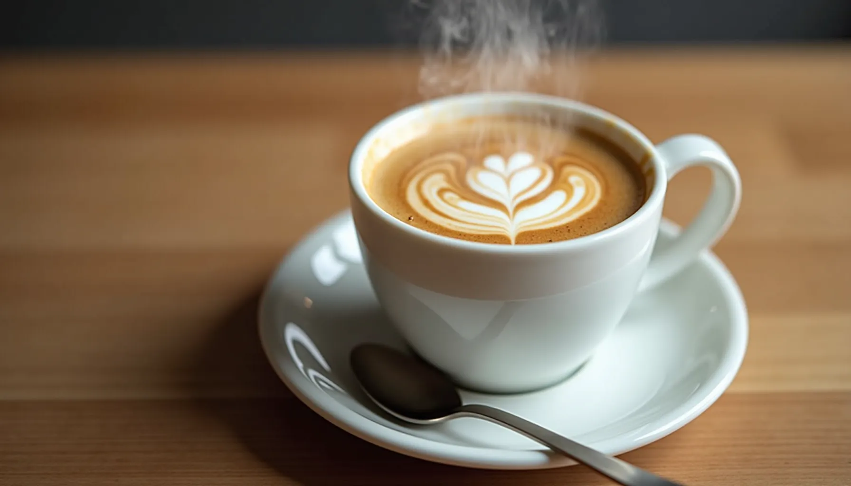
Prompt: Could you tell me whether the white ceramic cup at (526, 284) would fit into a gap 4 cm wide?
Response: No

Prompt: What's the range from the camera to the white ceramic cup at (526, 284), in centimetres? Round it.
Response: That's 36 cm.

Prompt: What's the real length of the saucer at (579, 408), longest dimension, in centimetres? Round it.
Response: It's about 15 cm long.

